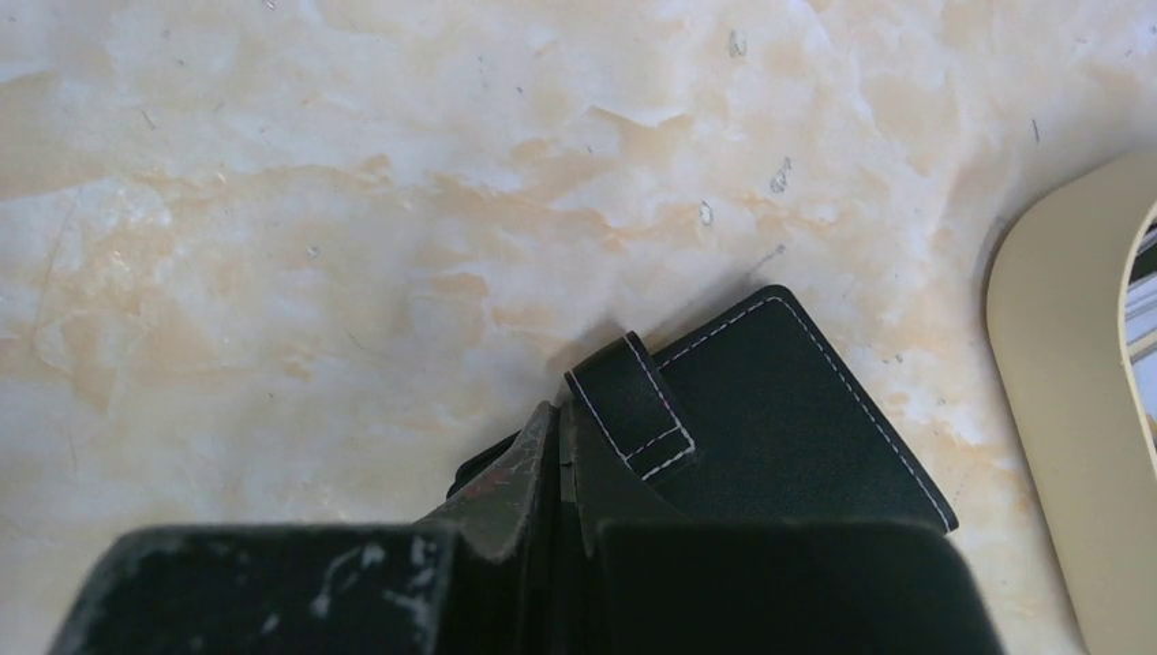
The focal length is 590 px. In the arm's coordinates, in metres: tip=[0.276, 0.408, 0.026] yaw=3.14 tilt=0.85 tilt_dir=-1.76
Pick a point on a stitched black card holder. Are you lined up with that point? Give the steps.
Stitched black card holder: pixel (741, 419)
Going straight down, the gripper lands at: (556, 406)
Gap right in the image ≈ 0.043 m
Gap up in the image ≈ -0.001 m
Image right, in the arm's axes = (cos(yaw), sin(yaw)) = (cos(3.14), sin(3.14)) = (-1.000, 0.002)
Image up, in the arm's axes = (-sin(yaw), cos(yaw)) = (-0.002, -1.000)
Move = gap right × image right + gap up × image up = 0.043 × (-1.000, 0.002) + (-0.001) × (-0.002, -1.000) = (-0.043, 0.001) m
Goal = tip + move = (0.276, 0.408) + (-0.043, 0.001) = (0.233, 0.409) m
Distance to move = √((-0.043)² + 0.001²) = 0.043 m
Lined up (within 0.02 m)? 0.043 ≥ 0.02, so no
